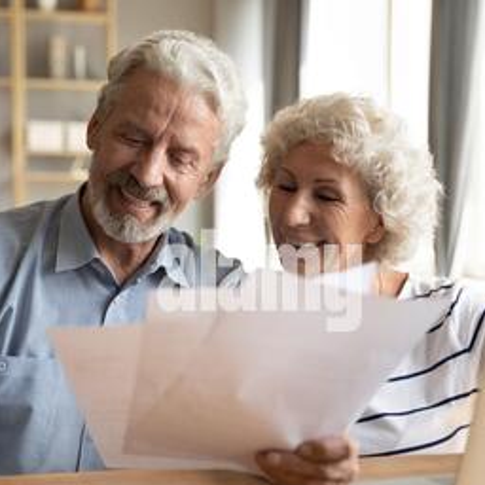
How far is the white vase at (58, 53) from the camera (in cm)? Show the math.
Opposite edges: (58, 34), (58, 78)
Actual size ≈ 28.3 cm
Size in the image = 78 - 34 = 44 px
Focal length ≈ 1140 px
Distance = focal length · actual size / size in the image = 1140 · 28.3 / 44 = 733.2 cm
